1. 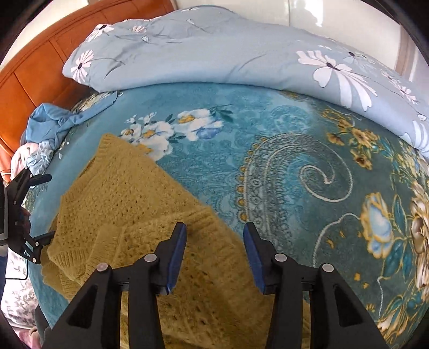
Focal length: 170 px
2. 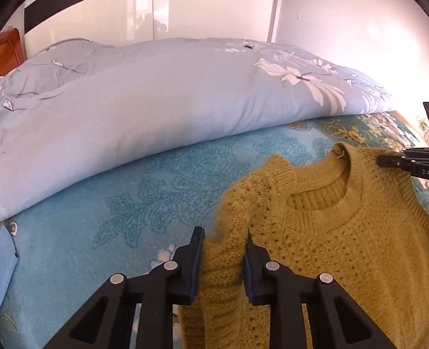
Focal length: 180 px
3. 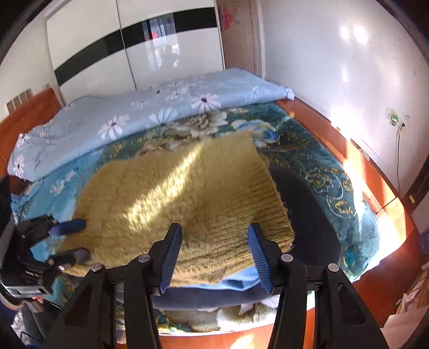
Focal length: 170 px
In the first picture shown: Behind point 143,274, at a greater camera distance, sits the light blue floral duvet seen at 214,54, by 33.2 cm.
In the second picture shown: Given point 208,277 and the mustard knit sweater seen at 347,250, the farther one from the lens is the mustard knit sweater seen at 347,250.
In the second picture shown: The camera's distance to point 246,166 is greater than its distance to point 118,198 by 3.5 cm.
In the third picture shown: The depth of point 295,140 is 46.1 cm.
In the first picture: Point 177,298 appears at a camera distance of 11.7 cm.
